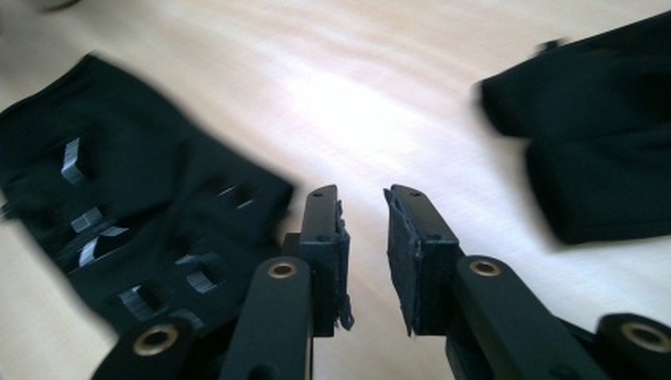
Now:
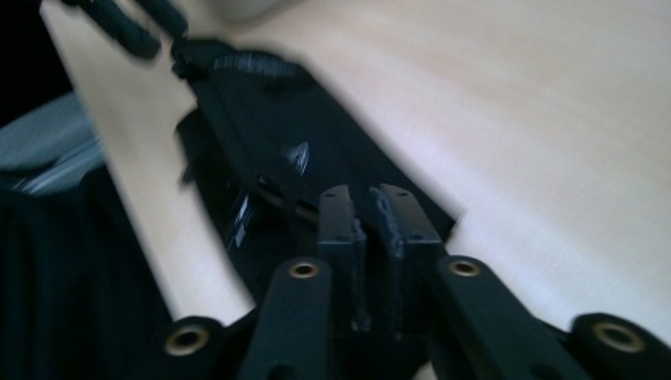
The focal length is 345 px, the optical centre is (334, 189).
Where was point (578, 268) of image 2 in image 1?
hidden
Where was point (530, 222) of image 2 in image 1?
[366, 203]
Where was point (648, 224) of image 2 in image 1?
[475, 184]
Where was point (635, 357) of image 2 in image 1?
on the gripper
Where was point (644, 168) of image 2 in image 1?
[473, 124]
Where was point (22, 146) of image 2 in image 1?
out of view
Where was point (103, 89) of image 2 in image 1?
out of view
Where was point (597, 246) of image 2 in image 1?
hidden
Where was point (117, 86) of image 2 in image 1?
out of view
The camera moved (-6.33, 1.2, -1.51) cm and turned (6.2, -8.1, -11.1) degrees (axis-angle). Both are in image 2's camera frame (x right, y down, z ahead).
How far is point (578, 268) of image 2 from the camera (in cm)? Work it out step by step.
Match in image 1: hidden, so can't triangulate
Estimated depth ≈ 15.4 cm
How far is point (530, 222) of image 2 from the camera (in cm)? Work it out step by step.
Match in image 1: (366, 203)
Lens distortion: small
Without the rotation = (366, 203) rotated by (-6.2, 8.1, 11.1) degrees = (409, 252)
Shift in x = 409 − 530 = -121 px
Pixels from centre = 409 − 334 = 75 px
Depth = (focal length × move right − pixels from centre × move ahead) ÷ shift = (345 × (-6.33) − 75 × (-1.51)) ÷ (-121) = (-2183.85 − (-113.25)) ÷ (-121) = -2070.6 ÷ (-121) = 17.1 cm
